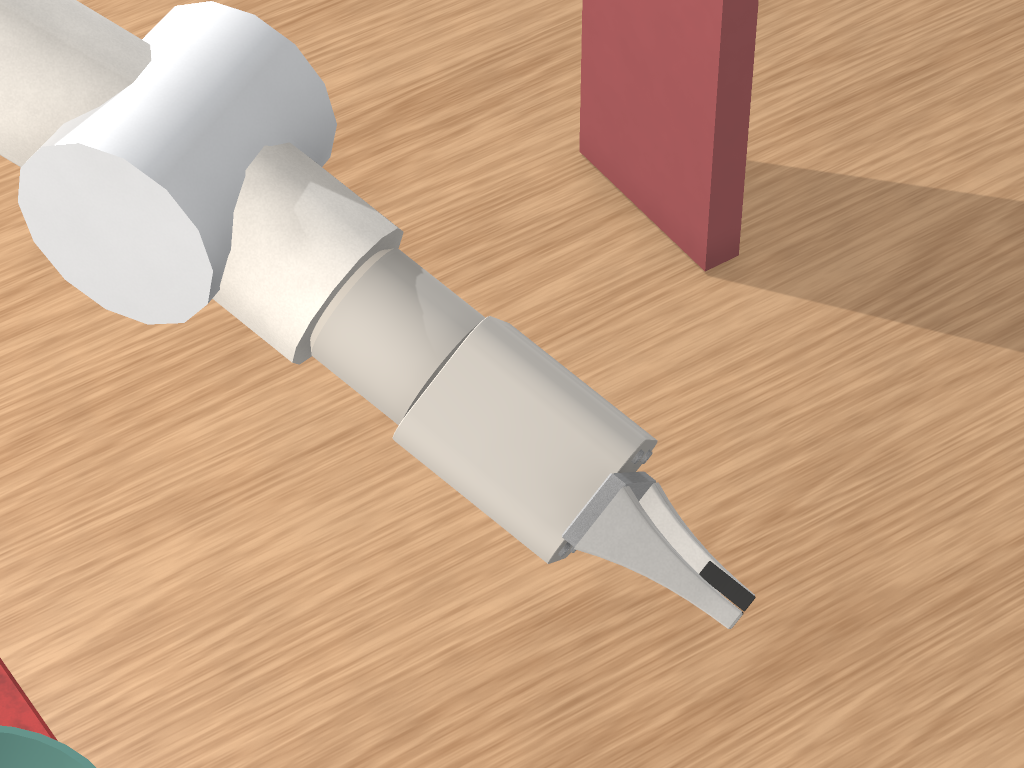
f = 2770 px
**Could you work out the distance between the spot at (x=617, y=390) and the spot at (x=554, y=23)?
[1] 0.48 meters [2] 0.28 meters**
[1] 0.48 meters

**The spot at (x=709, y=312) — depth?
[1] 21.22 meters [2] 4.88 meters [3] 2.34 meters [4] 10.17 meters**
[3] 2.34 meters

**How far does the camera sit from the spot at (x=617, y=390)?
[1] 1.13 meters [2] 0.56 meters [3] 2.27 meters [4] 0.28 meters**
[3] 2.27 meters

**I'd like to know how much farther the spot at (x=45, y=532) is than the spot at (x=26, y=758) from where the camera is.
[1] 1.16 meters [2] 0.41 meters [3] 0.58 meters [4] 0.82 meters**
[1] 1.16 meters

